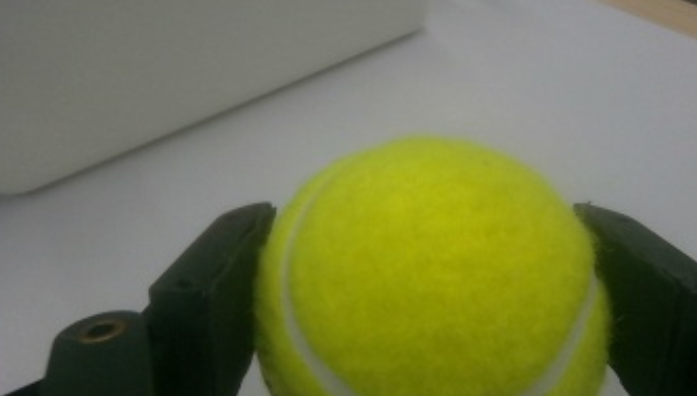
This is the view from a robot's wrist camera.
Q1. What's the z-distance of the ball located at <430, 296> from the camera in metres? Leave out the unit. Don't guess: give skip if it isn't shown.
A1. 0.067

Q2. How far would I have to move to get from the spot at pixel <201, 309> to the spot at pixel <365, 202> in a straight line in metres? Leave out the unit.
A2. 0.030

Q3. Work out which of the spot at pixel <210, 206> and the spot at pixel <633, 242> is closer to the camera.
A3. spot at pixel <633, 242>

